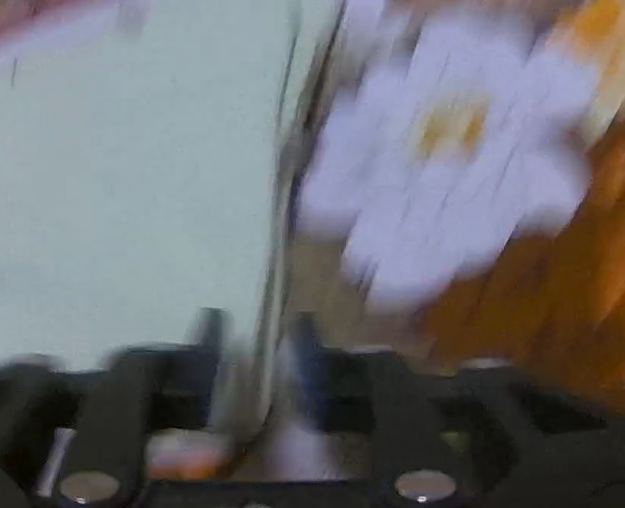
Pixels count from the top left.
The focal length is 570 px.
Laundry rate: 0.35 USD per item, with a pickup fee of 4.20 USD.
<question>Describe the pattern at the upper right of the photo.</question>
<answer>It is a large pale lavender-white flower with a yellow centre.</answer>
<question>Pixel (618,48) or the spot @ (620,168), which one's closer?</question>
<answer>the spot @ (620,168)</answer>
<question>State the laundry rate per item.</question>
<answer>0.35 USD per item</answer>
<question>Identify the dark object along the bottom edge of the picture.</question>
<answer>It is the robot's black gripper.</answer>
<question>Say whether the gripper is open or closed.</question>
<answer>The gripper is open, with a gap between its two fingers.</answer>
